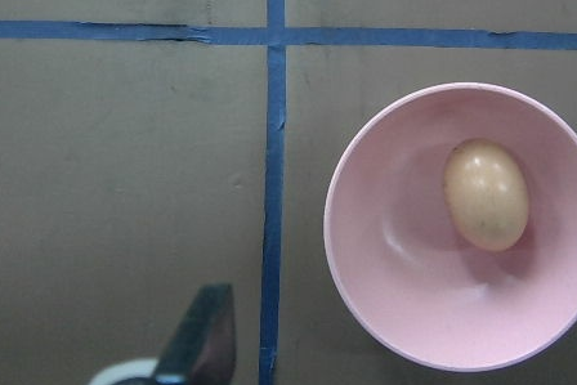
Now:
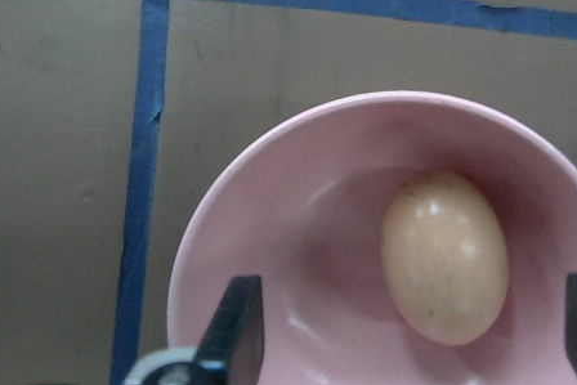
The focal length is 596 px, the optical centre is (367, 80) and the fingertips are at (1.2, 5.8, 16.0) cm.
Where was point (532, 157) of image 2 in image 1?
[536, 118]
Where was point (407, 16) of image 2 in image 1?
[442, 44]
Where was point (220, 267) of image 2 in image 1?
[349, 213]
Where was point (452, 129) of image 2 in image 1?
[484, 108]
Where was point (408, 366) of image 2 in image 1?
[466, 276]
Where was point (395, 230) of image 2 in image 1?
[453, 176]
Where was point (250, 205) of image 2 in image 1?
[362, 171]
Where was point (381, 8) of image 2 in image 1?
[425, 40]
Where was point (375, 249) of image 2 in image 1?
[439, 194]
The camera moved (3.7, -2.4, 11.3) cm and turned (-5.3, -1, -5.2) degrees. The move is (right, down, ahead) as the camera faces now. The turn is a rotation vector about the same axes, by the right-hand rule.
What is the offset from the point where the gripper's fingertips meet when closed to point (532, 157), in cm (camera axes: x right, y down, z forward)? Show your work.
Match in image 1: (536, 118)
Lens distortion: small
Corrected for the turn = (536, 118) rotated by (5.3, 1, 5.2) degrees = (545, 79)
Shift in y = 79 - 157 = -78 px
Pixels from centre = 79 - 80 = -1 px
Depth = (focal length * move down - pixels from centre * move ahead) / shift = (596 * (-2.4) - (-1) * 11.3) / (-78) = (-1430.4 - (-11.3)) / (-78) = -1419.1 / (-78) = 18.2 cm
Right of the camera = (x - centre x) * depth / focal length = (532 - 367) * 18.2 / 596 = 5.0 cm
Down from the camera = (y - centre y) * depth / focal length = (157 - 80) * 18.2 / 596 = 2.4 cm
Offset = (right, down, depth) - fingertips = (5.0, 2.4, 18.2) - (1.2, 5.8, 16.0) = (3.8, -3.4, 2.2) cm
If I closed now, would that point be between the fingertips? no
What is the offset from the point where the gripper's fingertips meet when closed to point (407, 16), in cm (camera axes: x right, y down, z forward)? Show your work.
Match in image 1: (442, 44)
Lens distortion: small
Corrected for the turn = (442, 44) rotated by (5.3, 1, 5.2) degrees = (459, -4)
Shift in x = 459 - 407 = 52 px
Pixels from centre = 459 - 367 = 92 px
Depth = (focal length * move right - pixels from centre * move ahead) / shift = (596 * 3.7 - 92 * 11.3) / 52 = (2205.2 - 1039.6) / 52 = 1165.6 / 52 = 22.4 cm
Right of the camera = (x - centre x) * depth / focal length = (407 - 367) * 22.4 / 596 = 1.5 cm
Down from the camera = (y - centre y) * depth / focal length = (16 - 80) * 22.4 / 596 = -2.4 cm
Offset = (right, down, depth) - fingertips = (1.5, -2.4, 22.4) - (1.2, 5.8, 16.0) = (0.3, -8.2, 6.4) cm
If I closed now, would that point be between the fingertips? no
